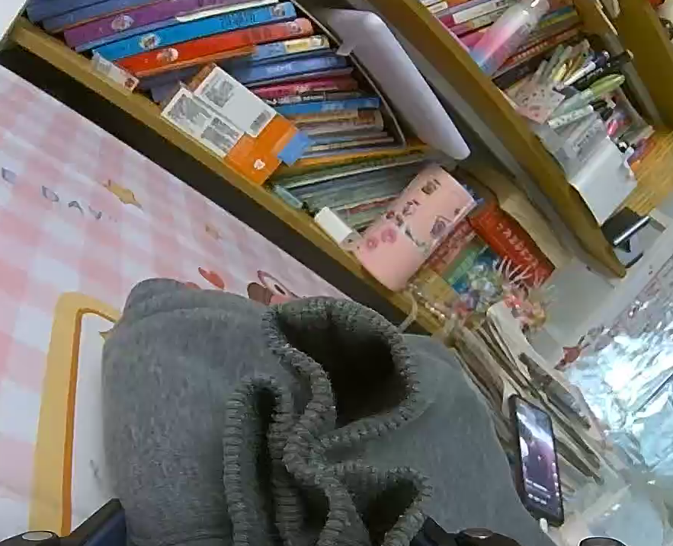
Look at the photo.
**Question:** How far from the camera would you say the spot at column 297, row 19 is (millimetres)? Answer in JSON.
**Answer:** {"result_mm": 634}

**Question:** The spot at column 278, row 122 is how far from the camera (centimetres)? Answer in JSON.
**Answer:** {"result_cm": 62.5}

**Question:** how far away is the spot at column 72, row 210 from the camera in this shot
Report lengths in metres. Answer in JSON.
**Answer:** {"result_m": 0.327}

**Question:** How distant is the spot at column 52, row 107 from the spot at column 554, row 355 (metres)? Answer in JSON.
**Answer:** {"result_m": 0.826}

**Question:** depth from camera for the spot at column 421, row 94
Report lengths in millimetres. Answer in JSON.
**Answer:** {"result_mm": 613}

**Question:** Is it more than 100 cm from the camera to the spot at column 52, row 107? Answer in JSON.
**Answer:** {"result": false}

